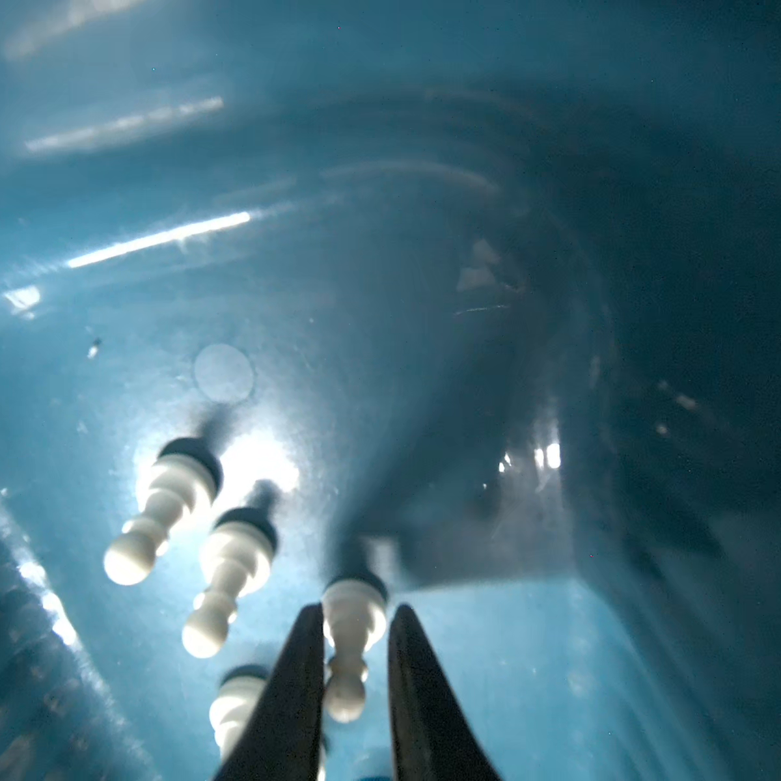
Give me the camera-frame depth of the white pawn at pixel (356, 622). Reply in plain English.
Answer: The white pawn at pixel (356, 622) is at a depth of 95 mm.
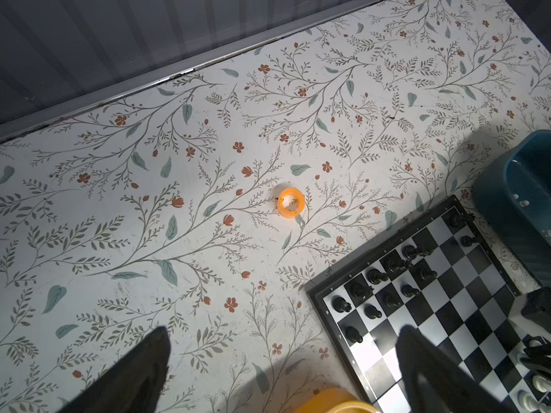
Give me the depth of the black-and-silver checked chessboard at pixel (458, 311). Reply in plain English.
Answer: The black-and-silver checked chessboard is at a depth of 326 mm.
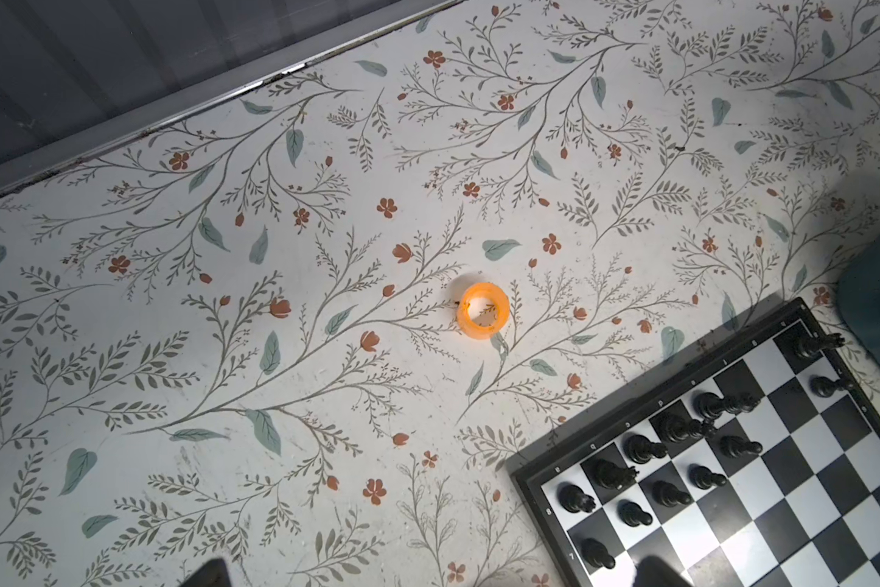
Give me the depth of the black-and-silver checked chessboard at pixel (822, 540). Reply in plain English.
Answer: The black-and-silver checked chessboard is at a depth of 301 mm.
